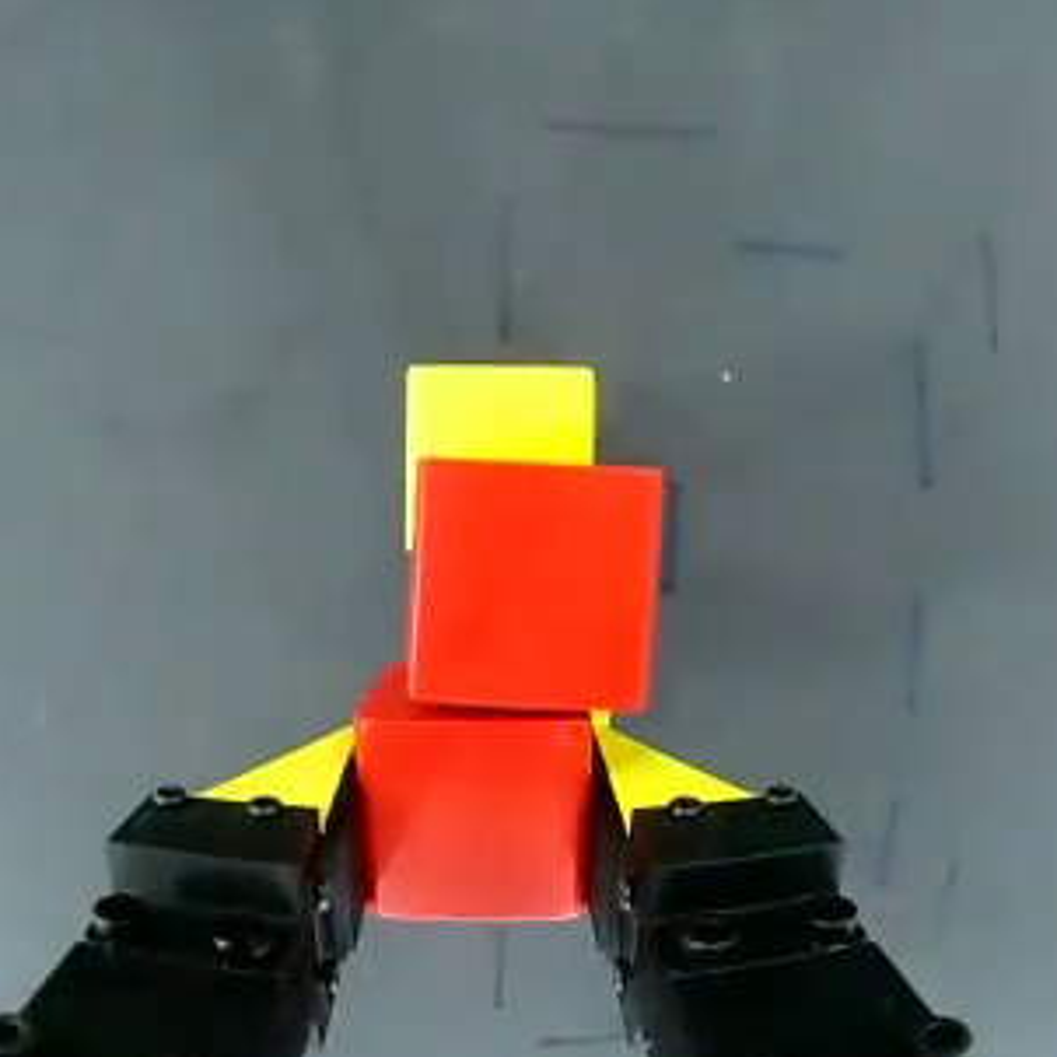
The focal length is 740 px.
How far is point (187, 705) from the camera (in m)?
0.205
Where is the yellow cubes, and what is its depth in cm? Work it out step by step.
Pixel: (498, 407)
Opposite edges: (407, 456), (593, 456)
Span in the image = 593 − 407 = 186 px
Actual span ≈ 2.9 cm
Distance from the camera = focal length × actual span ÷ span in the image = 740 × 2.9 ÷ 186 = 11.5 cm
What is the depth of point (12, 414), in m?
0.209
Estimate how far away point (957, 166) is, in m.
0.201
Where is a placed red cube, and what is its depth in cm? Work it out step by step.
Pixel: (540, 582)
Opposite edges: (415, 578), (659, 594)
Span in the image = √((659 − 415)² + (594 − 578)²) = 245 px
Actual span ≈ 2.8 cm
Distance from the camera = focal length × actual span ÷ span in the image = 740 × 2.8 ÷ 245 = 8.5 cm
